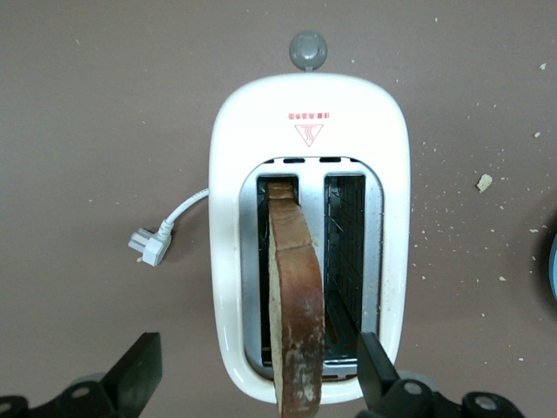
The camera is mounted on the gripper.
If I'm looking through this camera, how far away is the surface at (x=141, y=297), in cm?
Approximately 38 centimeters
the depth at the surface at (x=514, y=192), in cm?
Approximately 37 centimeters
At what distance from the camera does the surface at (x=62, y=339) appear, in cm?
Approximately 39 centimeters
